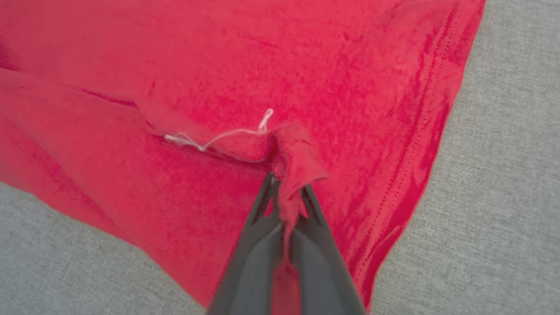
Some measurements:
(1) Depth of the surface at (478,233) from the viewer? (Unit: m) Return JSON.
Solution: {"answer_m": 0.146}
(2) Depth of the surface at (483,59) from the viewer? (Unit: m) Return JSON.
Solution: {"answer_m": 0.180}
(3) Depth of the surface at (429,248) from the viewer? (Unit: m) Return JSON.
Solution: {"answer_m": 0.147}
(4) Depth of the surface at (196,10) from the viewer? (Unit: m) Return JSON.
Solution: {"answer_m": 0.221}
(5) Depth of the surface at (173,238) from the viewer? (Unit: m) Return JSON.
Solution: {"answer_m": 0.159}
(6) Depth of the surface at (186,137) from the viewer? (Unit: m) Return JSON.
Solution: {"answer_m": 0.164}
